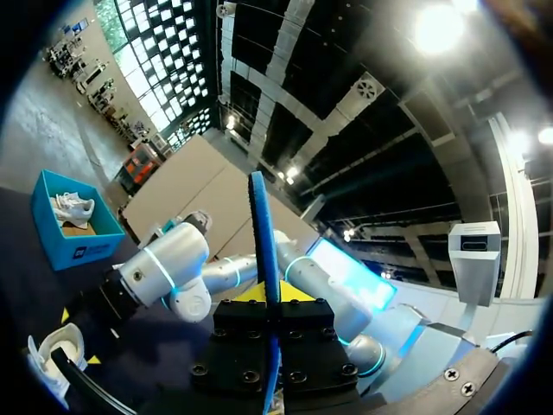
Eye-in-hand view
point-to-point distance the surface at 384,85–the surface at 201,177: 16.1 ft
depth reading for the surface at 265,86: 18.2 ft
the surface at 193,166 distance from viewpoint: 7.7 ft
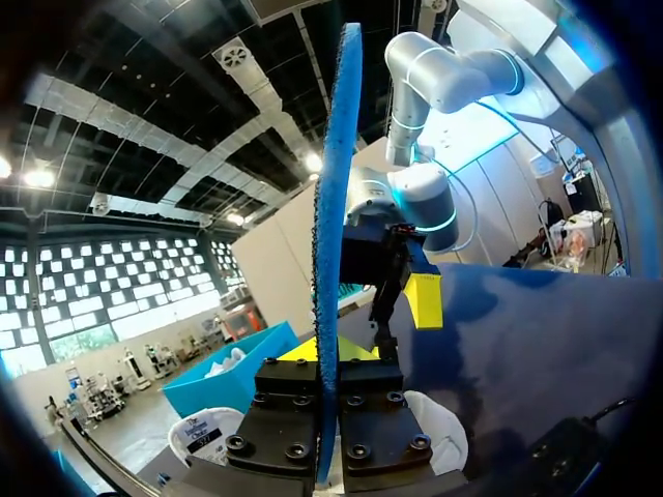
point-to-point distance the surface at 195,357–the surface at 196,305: 6.5 ft
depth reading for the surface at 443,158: 5.2 ft
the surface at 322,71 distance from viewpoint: 14.5 ft
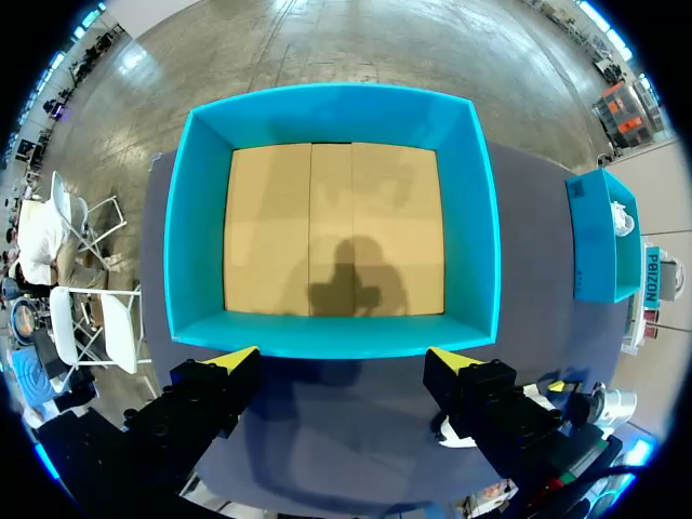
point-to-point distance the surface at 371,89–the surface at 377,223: 0.6 ft
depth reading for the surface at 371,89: 0.7 ft
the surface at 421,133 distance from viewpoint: 1.0 ft
